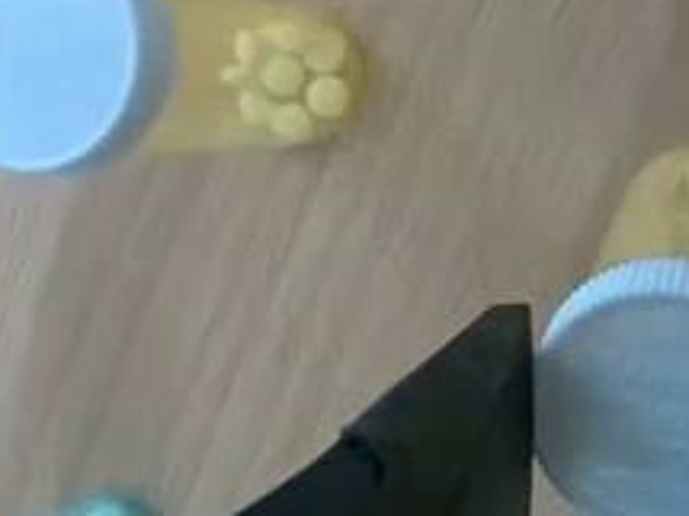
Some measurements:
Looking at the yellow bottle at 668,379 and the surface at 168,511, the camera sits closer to the yellow bottle at 668,379.
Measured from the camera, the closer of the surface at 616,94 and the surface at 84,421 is the surface at 616,94.
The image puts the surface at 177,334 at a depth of 18.7 cm.
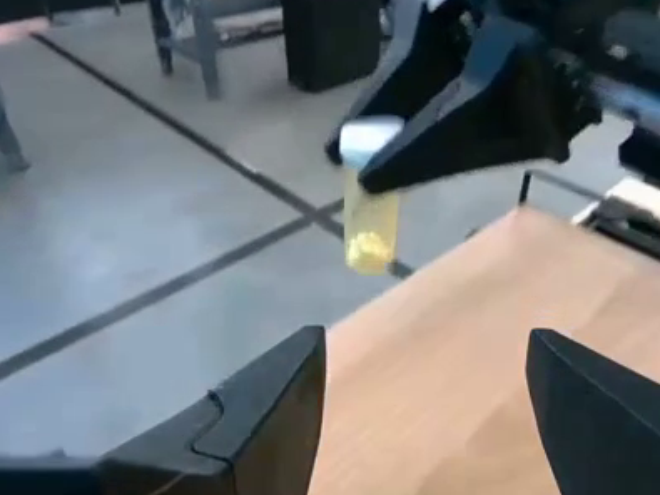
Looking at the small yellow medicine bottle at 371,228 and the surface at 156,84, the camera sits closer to the small yellow medicine bottle at 371,228.
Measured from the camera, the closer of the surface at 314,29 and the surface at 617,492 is the surface at 617,492.
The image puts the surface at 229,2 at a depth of 335.0 cm.
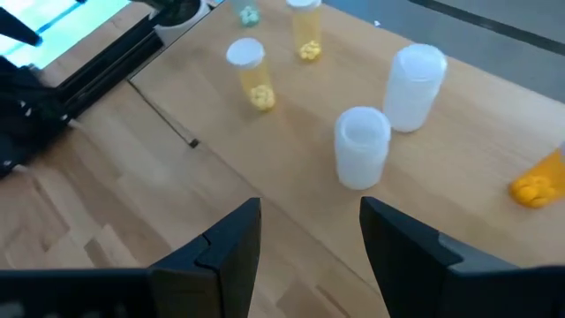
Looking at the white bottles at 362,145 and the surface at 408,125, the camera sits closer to the white bottles at 362,145.
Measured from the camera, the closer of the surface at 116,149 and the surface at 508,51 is the surface at 116,149.
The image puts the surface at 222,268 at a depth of 6.2 cm.
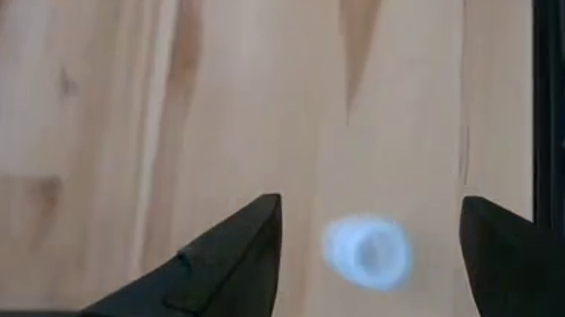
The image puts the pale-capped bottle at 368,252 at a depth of 28.3 cm.
